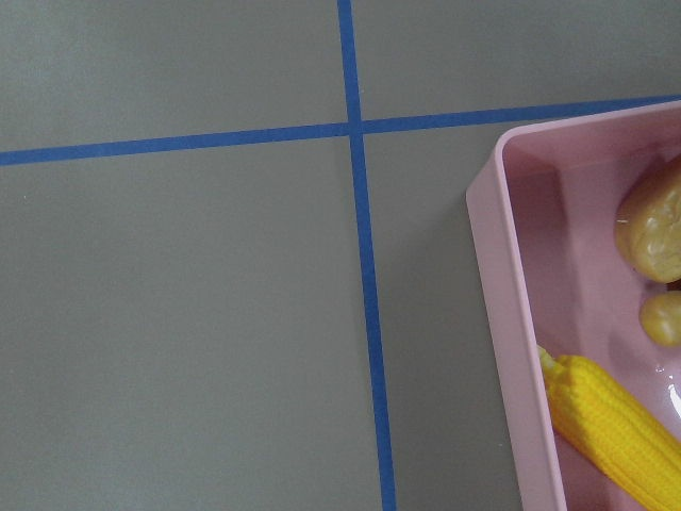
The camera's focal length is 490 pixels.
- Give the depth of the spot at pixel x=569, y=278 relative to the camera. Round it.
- 0.36 m
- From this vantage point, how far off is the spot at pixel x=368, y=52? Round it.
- 0.37 m
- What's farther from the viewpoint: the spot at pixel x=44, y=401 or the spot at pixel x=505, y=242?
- the spot at pixel x=44, y=401
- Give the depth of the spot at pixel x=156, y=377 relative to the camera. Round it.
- 0.36 m
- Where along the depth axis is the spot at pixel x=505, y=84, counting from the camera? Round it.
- 0.37 m
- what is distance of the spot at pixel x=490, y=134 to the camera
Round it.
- 0.37 m
